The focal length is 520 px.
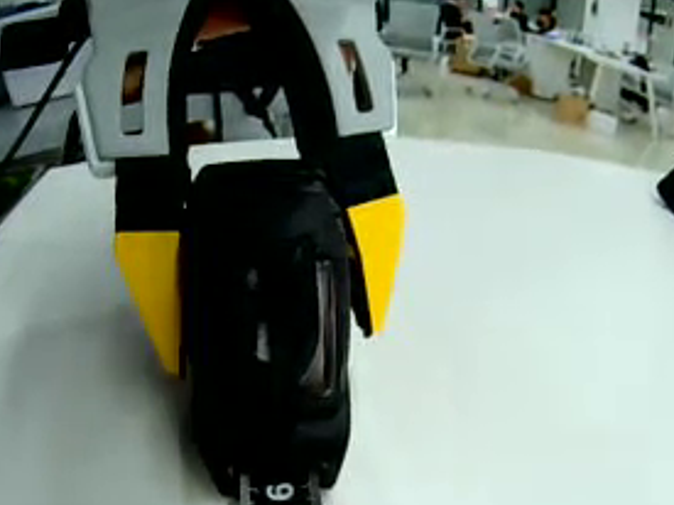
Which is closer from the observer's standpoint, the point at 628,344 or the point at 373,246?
the point at 373,246

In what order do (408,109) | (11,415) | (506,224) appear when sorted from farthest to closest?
(408,109) > (506,224) > (11,415)

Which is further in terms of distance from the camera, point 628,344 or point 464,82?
point 464,82

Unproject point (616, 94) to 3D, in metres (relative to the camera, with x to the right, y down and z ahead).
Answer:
(2.214, -1.400, 3.650)

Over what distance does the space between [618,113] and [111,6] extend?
450.7 centimetres

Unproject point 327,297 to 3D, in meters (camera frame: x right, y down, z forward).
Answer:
(-0.002, 0.011, 0.131)

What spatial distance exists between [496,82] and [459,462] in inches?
182.31

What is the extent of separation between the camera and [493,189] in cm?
38.1

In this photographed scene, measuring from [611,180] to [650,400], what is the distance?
32.4 cm

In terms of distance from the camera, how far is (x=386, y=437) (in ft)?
0.554

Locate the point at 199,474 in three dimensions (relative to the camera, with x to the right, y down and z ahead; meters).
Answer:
(-0.044, 0.070, 0.152)

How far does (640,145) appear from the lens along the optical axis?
3334 mm

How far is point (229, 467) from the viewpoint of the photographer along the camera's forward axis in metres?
0.141

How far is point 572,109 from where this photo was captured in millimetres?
3612

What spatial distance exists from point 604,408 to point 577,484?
1.81 inches

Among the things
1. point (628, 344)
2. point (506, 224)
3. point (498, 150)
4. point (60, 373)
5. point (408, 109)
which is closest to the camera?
point (60, 373)

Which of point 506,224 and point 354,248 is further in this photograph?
point 506,224

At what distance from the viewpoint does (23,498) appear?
135mm

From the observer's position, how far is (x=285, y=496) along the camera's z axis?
5.34 inches

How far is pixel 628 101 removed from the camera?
3.892 meters

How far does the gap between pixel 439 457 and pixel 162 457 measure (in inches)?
3.71

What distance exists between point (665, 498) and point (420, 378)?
10.8 cm

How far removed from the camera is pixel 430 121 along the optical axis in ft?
10.010
